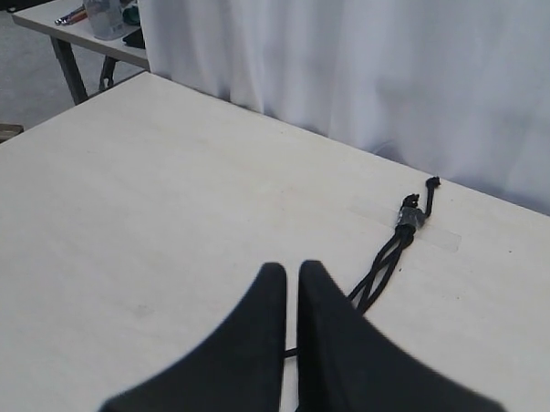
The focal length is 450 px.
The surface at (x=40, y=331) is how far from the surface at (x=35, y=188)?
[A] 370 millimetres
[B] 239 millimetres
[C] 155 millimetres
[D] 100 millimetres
B
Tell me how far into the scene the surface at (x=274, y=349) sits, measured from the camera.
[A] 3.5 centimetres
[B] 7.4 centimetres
B
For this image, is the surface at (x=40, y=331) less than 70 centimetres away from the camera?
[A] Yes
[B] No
A
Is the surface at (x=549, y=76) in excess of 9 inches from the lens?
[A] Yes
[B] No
A
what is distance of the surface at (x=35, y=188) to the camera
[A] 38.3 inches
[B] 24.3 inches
B
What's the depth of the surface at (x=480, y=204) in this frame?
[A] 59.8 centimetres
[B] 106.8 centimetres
A
